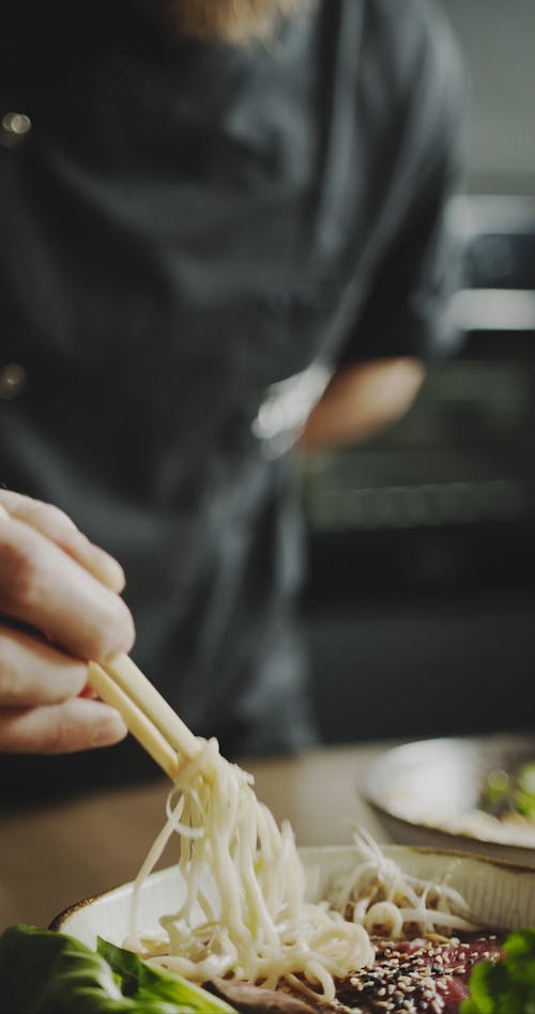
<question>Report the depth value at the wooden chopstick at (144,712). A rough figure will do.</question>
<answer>80 cm.</answer>
